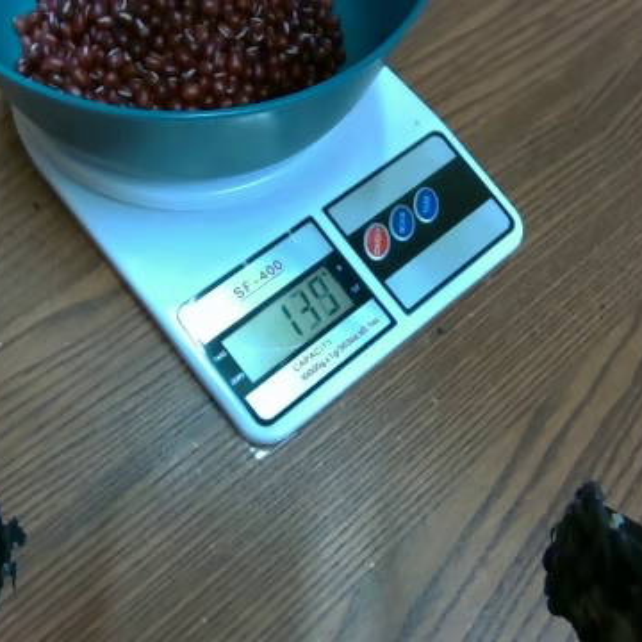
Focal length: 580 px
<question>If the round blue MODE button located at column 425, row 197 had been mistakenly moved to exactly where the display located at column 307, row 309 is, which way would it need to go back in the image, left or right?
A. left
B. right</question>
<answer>B</answer>
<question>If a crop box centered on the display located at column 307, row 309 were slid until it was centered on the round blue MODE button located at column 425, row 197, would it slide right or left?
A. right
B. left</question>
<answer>A</answer>
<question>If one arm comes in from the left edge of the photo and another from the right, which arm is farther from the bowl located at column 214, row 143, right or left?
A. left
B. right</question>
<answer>B</answer>
